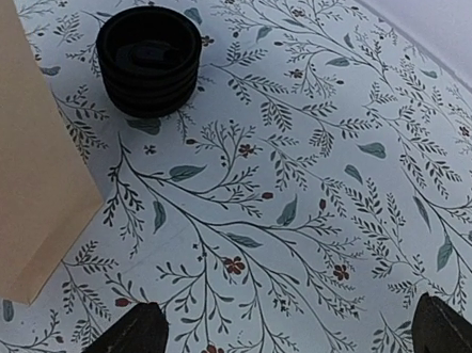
gap fingertips the tan paper bag at (18, 194) - 16.1cm.
